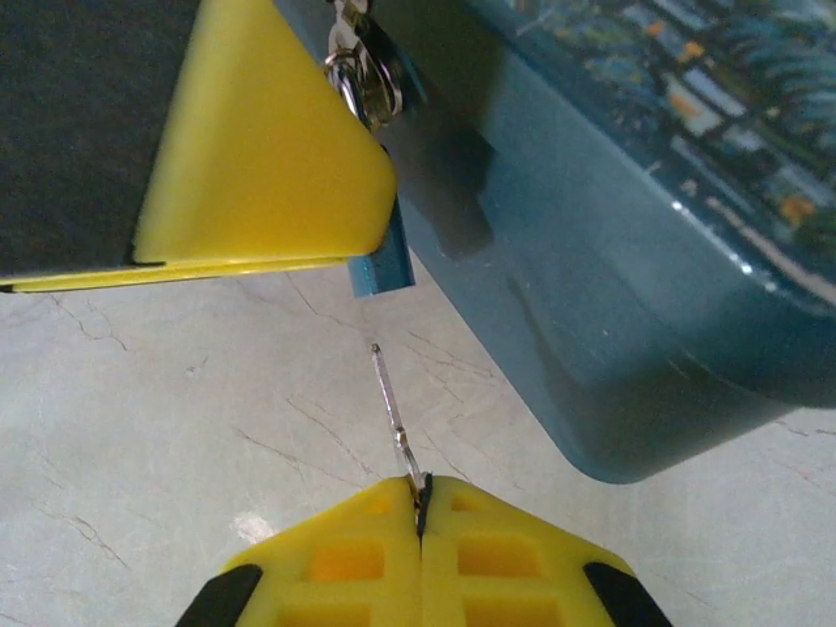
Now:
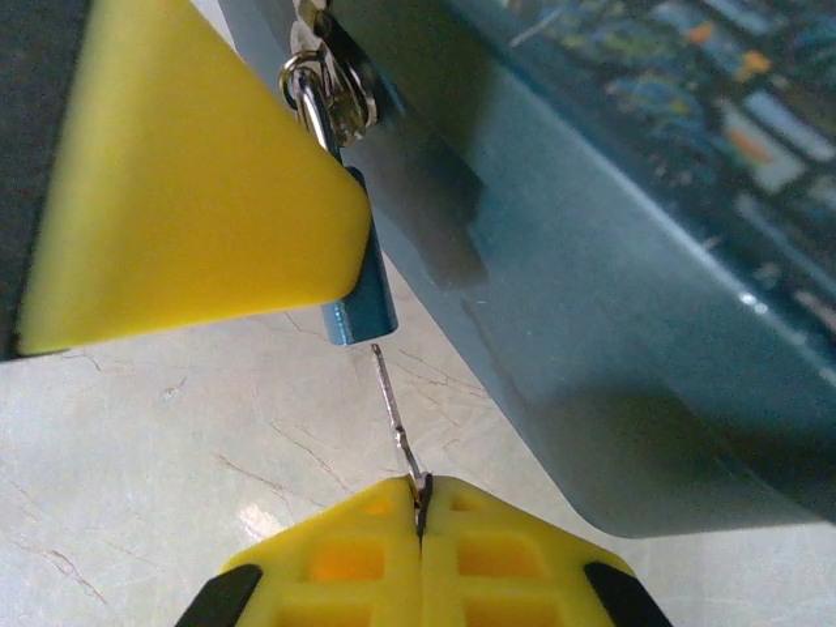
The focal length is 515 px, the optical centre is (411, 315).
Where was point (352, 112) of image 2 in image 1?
[380, 103]
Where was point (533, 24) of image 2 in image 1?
[533, 19]
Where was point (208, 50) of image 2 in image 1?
[281, 34]
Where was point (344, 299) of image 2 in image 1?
[371, 255]
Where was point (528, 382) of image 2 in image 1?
[526, 336]
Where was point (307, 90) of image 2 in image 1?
[345, 81]
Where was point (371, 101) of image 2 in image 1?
[398, 92]
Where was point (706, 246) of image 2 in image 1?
[649, 170]
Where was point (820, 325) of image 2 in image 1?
[722, 218]
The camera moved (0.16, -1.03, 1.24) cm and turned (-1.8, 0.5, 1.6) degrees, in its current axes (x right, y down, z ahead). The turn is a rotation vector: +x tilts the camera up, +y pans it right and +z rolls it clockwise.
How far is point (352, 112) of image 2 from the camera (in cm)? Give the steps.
Match in image 1: (380, 103)
Lens distortion: small
With the camera's turn undone = (380, 103) rotated by (1.8, -0.5, -1.6) degrees = (369, 85)
Disparity in y = 85 - 112 = -27 px
Pixels from centre = 85 - 315 = -230 px
Depth = (focal length * move down - pixels from centre * move ahead) / disparity = (515 * (-1.03) - (-230) * 1.24) / (-27) = (-530.45 - (-285.2)) / (-27) = -245.25 / (-27) = 9.1 cm
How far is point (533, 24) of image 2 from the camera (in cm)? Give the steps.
Match in image 1: (533, 19)
Lens distortion: small
With the camera's turn undone = (533, 19) rotated by (1.8, -0.5, -1.6) degrees = (522, -6)
Disparity in y = -6 - 24 = -30 px
Pixels from centre = -6 - 315 = -321 px
Depth = (focal length * move down - pixels from centre * move ahead) / disparity = (515 * (-1.03) - (-321) * 1.24) / (-30) = (-530.45 - (-398.04)) / (-30) = -132.41 / (-30) = 4.4 cm
